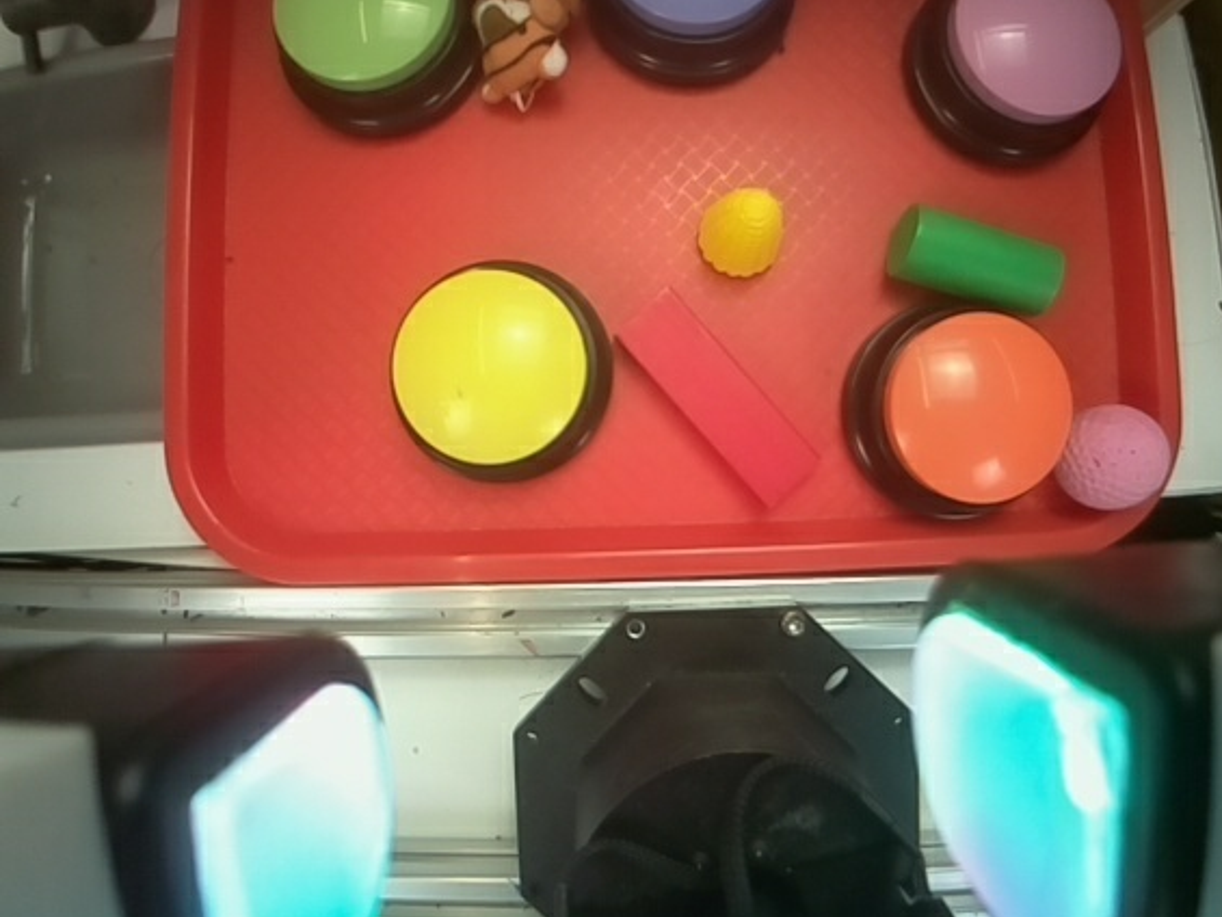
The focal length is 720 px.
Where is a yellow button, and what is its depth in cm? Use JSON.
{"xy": [494, 368], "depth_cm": 25.6}
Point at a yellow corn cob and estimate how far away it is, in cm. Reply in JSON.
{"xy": [742, 230], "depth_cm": 27.0}
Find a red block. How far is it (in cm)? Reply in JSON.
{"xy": [721, 394], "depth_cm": 27.7}
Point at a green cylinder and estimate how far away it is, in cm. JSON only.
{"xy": [978, 258], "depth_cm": 26.9}
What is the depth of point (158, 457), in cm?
29.3
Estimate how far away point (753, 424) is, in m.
0.28
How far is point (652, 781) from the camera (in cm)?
19.8
